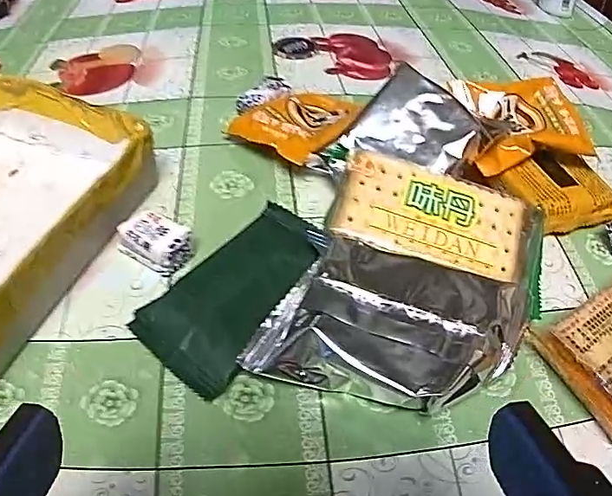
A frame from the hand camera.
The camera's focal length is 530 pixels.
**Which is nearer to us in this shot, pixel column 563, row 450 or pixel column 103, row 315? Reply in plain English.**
Of pixel column 563, row 450 and pixel column 103, row 315, the shallower in depth is pixel column 563, row 450.

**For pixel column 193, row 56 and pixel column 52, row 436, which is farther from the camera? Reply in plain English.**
Between pixel column 52, row 436 and pixel column 193, row 56, the one that lies farther from the camera is pixel column 193, row 56.

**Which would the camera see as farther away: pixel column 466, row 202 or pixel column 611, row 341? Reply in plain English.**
Between pixel column 611, row 341 and pixel column 466, row 202, the one that lies farther from the camera is pixel column 466, row 202.

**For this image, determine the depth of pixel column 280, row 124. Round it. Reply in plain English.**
In this image, the depth of pixel column 280, row 124 is roughly 0.29m.

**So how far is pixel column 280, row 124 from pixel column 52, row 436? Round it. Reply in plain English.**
Between pixel column 280, row 124 and pixel column 52, row 436, the distance is 0.23m.

